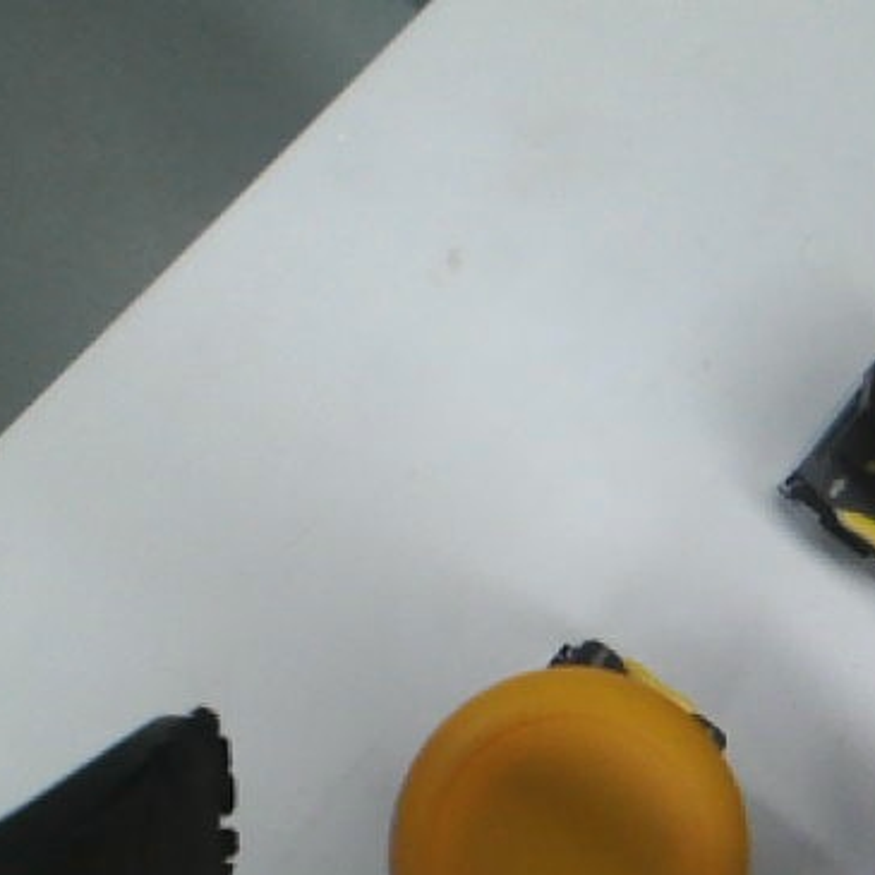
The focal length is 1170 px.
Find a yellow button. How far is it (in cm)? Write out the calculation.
Location: (569, 837)
Opposite edges: (391, 854), (746, 854)
Apparent size = 746 - 391 = 355 px
Actual size: about 3.8 cm
Depth = focal length * actual size / apparent size = 1170 * 3.8 / 355 = 12.5 cm
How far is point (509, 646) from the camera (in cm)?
20.1
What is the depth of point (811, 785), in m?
0.199
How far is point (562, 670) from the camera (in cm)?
13.0
